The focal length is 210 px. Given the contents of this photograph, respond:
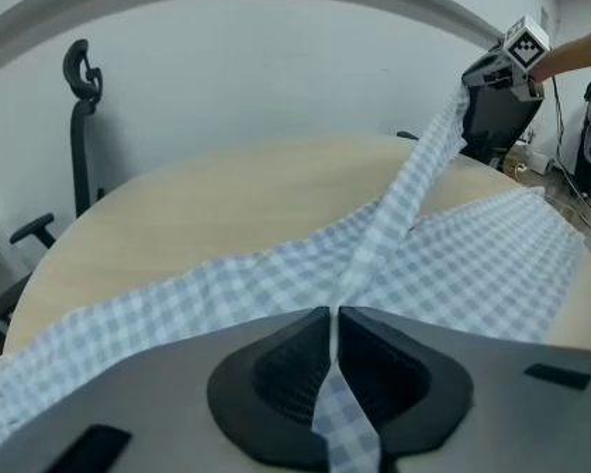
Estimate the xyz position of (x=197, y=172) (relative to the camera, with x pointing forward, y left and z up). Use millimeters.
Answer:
(487, 239, 147)

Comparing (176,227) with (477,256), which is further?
(176,227)

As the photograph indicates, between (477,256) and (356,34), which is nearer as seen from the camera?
(477,256)

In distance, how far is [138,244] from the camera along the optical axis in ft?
0.978

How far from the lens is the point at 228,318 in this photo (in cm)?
18.2

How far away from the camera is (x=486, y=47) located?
0.918 meters

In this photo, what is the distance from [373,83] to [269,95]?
60.0cm

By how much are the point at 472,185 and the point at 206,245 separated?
0.480 metres

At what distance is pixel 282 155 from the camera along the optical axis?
517 mm

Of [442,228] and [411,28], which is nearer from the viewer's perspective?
[442,228]

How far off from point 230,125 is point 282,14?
1.843ft

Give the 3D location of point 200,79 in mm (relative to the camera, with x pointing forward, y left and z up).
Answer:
(732, 427, 636)

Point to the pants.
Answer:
[359, 254]

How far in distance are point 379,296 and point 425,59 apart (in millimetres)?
1568

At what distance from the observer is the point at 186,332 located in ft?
0.573

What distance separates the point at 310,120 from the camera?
38.65 inches

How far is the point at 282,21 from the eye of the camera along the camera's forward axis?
66.3cm

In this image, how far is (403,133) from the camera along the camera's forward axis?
41.14 inches
